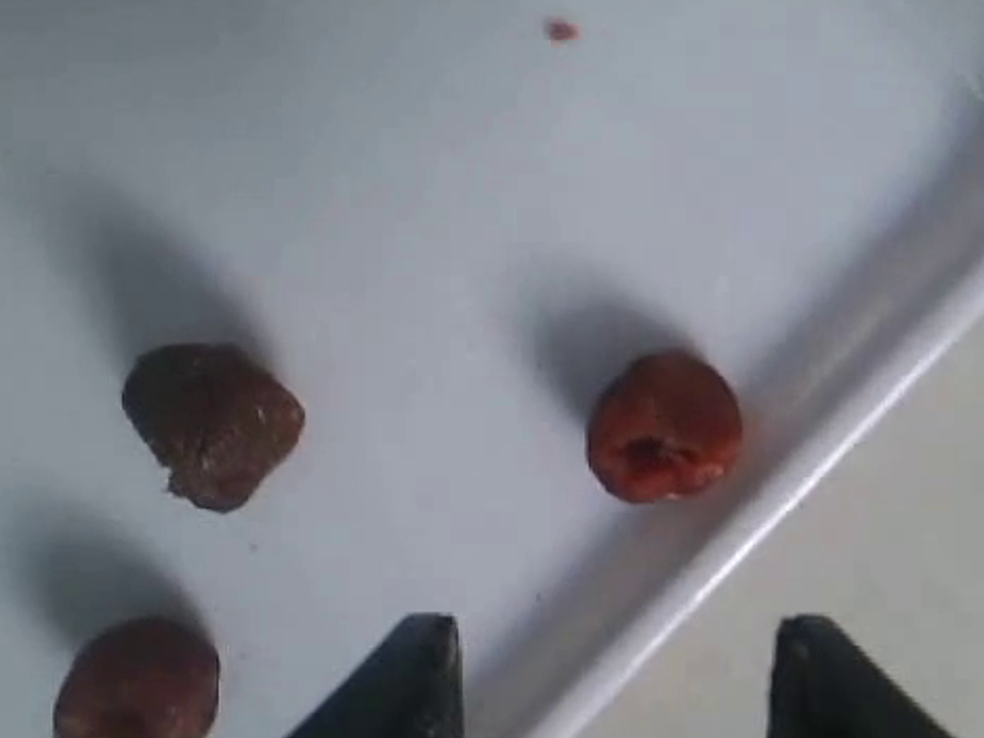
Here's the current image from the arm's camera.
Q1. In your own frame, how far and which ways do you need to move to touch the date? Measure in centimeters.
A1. 0.8cm right, then 1.2cm up, then 5.3cm forward

